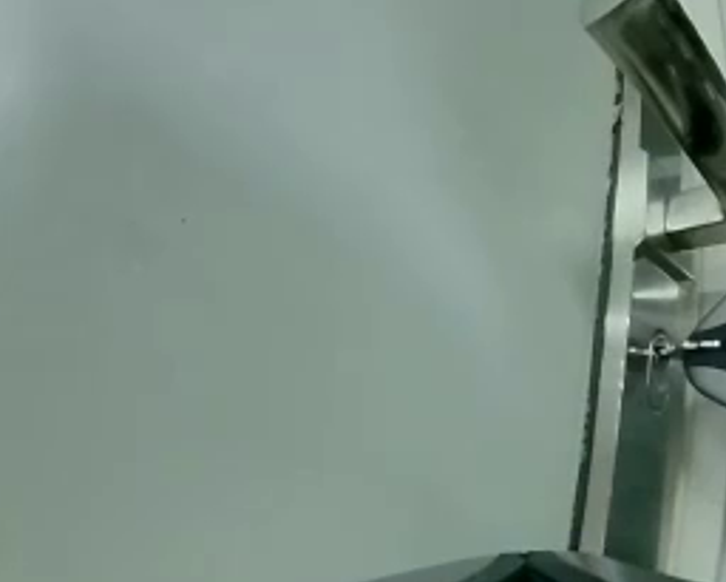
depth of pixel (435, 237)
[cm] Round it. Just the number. 13
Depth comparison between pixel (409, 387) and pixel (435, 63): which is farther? pixel (435, 63)
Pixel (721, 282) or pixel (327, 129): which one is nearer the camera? pixel (327, 129)
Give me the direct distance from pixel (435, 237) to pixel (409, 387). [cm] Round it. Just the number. 5
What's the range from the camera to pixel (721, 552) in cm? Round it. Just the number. 14
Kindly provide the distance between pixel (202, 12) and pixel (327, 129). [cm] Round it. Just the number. 5
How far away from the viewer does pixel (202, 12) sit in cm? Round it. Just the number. 11
